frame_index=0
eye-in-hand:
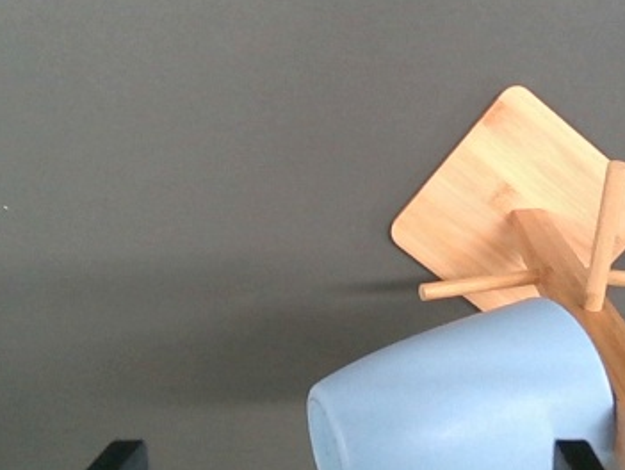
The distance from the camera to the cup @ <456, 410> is 9.7 in.
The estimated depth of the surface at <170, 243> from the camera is 23.5 in.
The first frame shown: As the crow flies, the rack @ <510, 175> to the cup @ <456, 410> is 12.7 in.
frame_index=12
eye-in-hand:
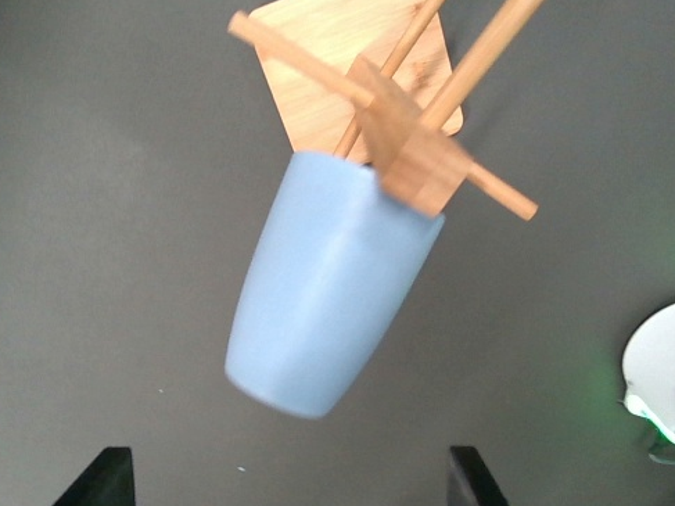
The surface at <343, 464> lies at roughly 27.1 in from the camera.
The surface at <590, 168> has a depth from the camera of 21.1 in.
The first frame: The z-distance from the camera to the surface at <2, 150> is 23.5 in.
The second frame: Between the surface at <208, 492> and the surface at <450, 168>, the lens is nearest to the surface at <450, 168>.
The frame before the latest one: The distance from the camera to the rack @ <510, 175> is 20.9 in.
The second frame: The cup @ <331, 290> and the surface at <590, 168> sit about 16.4 in from each other.
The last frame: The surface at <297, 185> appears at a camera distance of 9.2 in.
